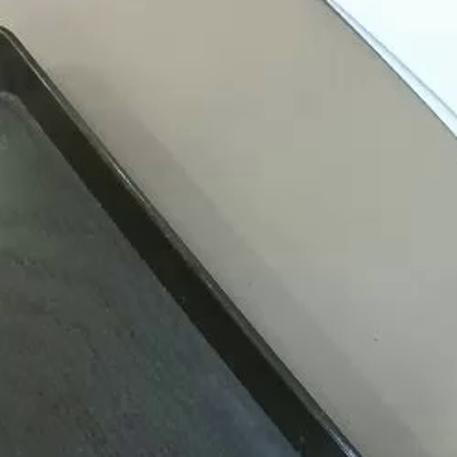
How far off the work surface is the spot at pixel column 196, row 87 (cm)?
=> 0.0
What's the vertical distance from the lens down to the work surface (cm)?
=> 24.8
